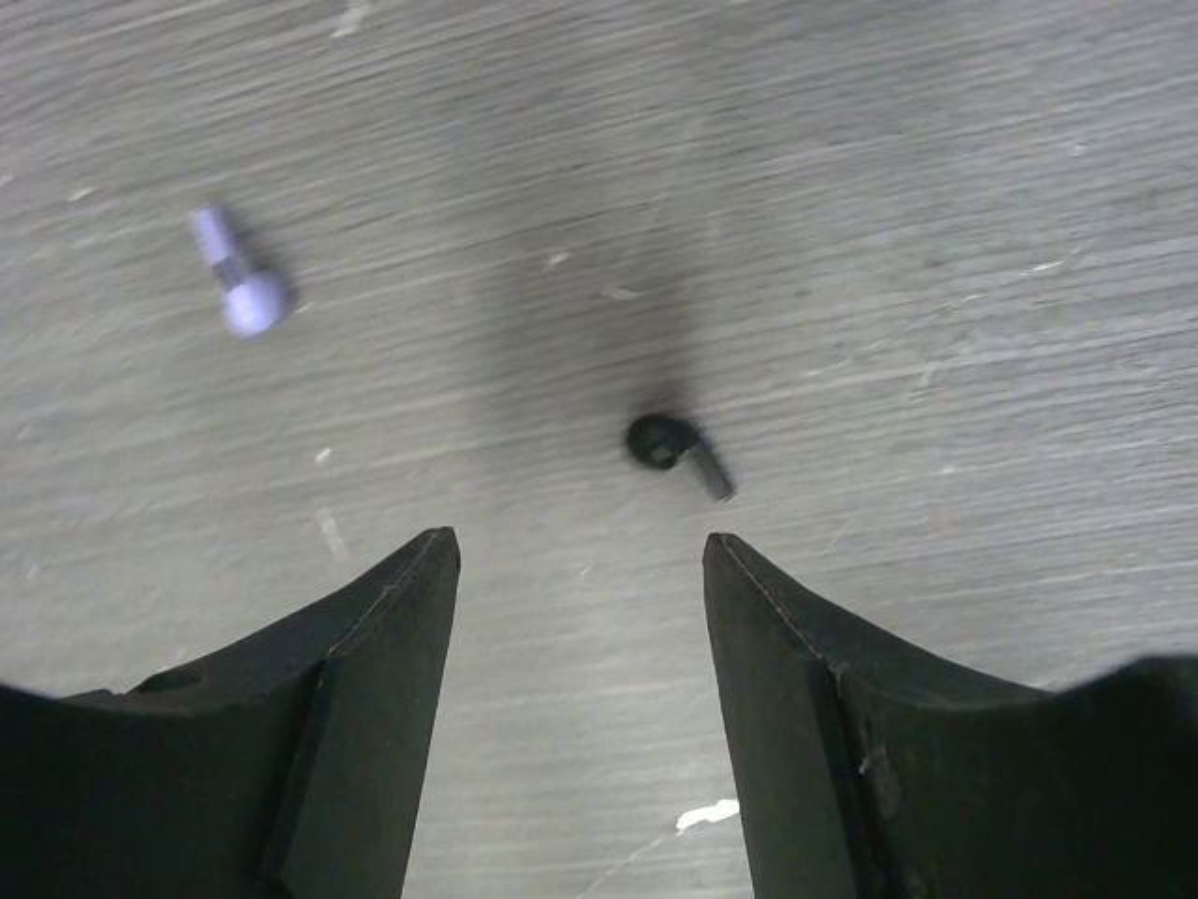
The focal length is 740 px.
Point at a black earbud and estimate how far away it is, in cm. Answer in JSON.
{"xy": [659, 441], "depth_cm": 18.8}
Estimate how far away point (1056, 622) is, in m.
0.20
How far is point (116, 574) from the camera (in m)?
0.23
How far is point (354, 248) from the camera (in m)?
0.19
